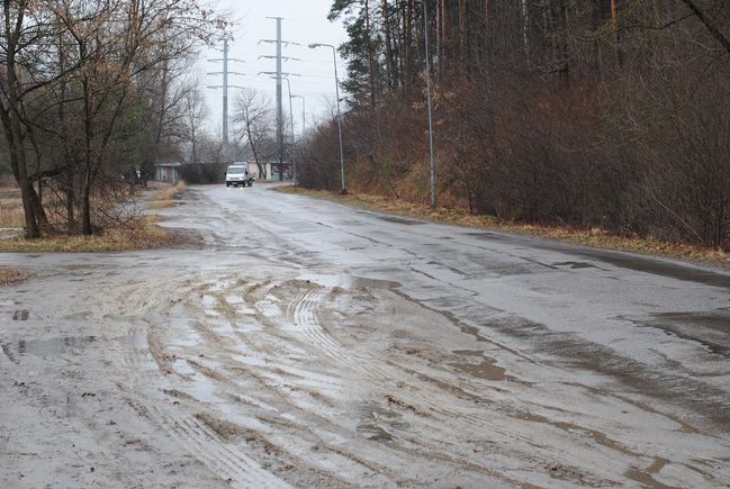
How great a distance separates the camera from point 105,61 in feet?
63.0

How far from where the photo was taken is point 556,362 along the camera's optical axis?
744 centimetres

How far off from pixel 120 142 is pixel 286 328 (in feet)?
94.0

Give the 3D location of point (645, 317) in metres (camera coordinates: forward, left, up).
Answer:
(9.41, -3.52, -0.92)

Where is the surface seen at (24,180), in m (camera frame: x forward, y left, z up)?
(20.85, 9.49, 1.79)

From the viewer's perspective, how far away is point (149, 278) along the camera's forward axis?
13651 mm

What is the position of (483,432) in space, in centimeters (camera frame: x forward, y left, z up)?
(524, -83, -132)

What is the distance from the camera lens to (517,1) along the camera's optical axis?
36.5 meters

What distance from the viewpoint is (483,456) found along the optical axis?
4733 mm

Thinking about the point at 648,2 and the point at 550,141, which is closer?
the point at 648,2

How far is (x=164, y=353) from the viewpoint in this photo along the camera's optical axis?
779 cm

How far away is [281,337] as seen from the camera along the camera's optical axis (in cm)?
857

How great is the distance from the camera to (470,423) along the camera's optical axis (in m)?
5.45

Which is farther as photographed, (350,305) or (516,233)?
(516,233)

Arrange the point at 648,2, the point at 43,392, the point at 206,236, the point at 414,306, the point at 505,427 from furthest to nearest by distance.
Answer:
the point at 206,236, the point at 648,2, the point at 414,306, the point at 43,392, the point at 505,427

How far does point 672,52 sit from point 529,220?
8497mm

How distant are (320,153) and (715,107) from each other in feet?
143

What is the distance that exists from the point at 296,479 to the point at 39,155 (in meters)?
20.0

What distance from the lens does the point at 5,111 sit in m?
20.6

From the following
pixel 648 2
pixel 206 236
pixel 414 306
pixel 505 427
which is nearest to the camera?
pixel 505 427

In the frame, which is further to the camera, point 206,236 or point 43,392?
point 206,236

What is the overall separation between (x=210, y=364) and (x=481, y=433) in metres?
3.12

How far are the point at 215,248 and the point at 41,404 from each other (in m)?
13.6
